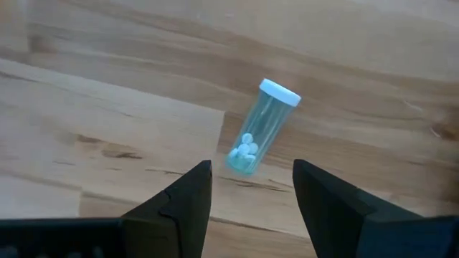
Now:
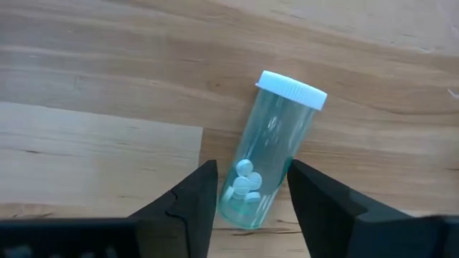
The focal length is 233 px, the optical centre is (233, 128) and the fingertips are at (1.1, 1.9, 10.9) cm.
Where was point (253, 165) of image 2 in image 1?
[252, 137]
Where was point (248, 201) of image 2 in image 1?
[247, 160]
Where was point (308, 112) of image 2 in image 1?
[287, 108]
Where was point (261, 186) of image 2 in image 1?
[256, 152]
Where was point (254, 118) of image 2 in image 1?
[255, 108]
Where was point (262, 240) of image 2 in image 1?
[258, 192]
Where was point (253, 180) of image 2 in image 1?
[252, 147]
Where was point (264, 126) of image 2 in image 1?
[259, 112]
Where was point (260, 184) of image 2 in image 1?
[256, 151]
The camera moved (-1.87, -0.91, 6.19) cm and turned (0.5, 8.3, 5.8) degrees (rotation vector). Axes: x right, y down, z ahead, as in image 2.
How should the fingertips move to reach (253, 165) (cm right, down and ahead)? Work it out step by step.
Match in image 1: (252, 137)
Lens distortion: small
Corrected for the turn = (252, 137) rotated by (-0.5, -8.3, -5.8) degrees = (219, 139)
Parallax in x = 219 - 253 = -34 px
Pixels from centre = 219 - 233 = -14 px
Depth = (focal length * move right - pixels from centre * move ahead) / parallax = (233 * (-1.87) - (-14) * 6.19) / (-34) = (-435.71 - (-86.66)) / (-34) = -349.05 / (-34) = 10.3 cm
Right of the camera = (x - centre x) * depth / focal length = (253 - 233) * 10.3 / 233 = 0.9 cm
Down from the camera = (y - centre y) * depth / focal length = (165 - 128) * 10.3 / 233 = 1.6 cm
From the fingertips = (right, down, depth) - fingertips = (0.9, 1.6, 10.3) - (1.1, 1.9, 10.9) = (-0.2, -0.3, -0.6) cm
Would closing now pinch that exact spot? yes
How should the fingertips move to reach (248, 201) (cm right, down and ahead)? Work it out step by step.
Match in image 1: (247, 160)
Lens distortion: small
Corrected for the turn = (247, 160) rotated by (-0.5, -8.3, -5.8) degrees = (217, 162)
Parallax in y = 162 - 201 = -39 px
Pixels from centre = 162 - 128 = 34 px
Depth = (focal length * move down - pixels from centre * move ahead) / parallax = (233 * (-0.91) - 34 * 6.19) / (-39) = (-212.03 - 210.46) / (-39) = -422.49 / (-39) = 10.8 cm
Right of the camera = (x - centre x) * depth / focal length = (248 - 233) * 10.8 / 233 = 0.7 cm
Down from the camera = (y - centre y) * depth / focal length = (201 - 128) * 10.8 / 233 = 3.4 cm
From the fingertips = (right, down, depth) - fingertips = (0.7, 3.4, 10.8) - (1.1, 1.9, 10.9) = (-0.4, 1.5, -0.1) cm
Would closing now pinch that exact spot? maybe
